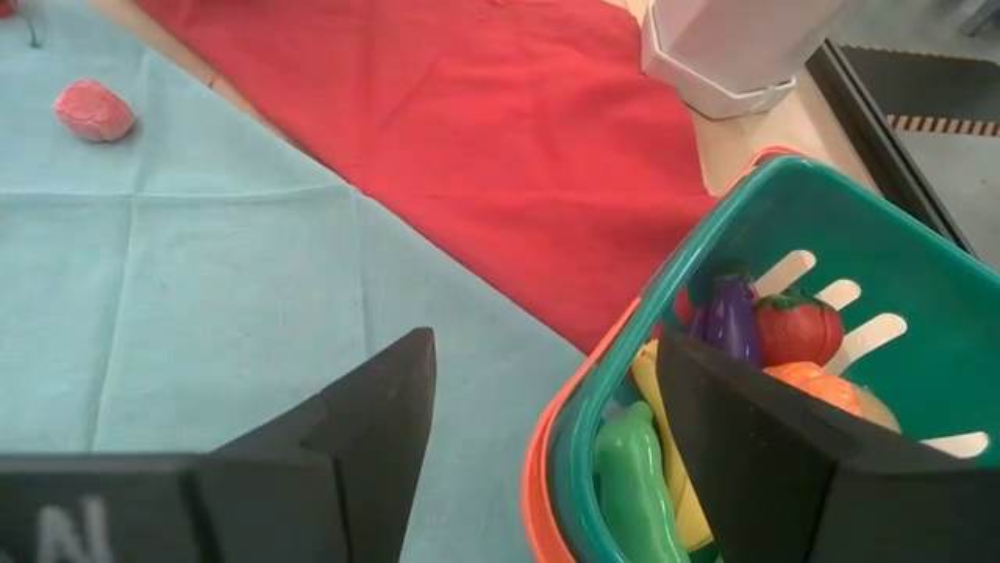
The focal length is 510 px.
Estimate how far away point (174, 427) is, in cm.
20.9
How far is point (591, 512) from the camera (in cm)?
14.2
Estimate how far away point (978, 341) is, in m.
0.23
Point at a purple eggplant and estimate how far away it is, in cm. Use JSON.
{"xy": [730, 326], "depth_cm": 25.6}
